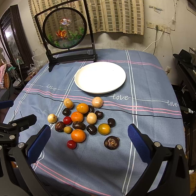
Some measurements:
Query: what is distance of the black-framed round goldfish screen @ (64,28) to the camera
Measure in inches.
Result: Roughly 16.6 in from the viewpoint.
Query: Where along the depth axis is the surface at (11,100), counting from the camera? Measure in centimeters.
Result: It's 14.8 cm away.
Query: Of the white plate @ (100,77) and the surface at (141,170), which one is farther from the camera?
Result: The white plate @ (100,77) is the more distant one.
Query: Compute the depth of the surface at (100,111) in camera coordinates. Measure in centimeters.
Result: Its depth is about 35.4 cm.
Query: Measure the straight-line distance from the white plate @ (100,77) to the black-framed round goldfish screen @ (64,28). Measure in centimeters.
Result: About 39.0 cm.
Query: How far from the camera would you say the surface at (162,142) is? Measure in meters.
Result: 0.231 m or so.
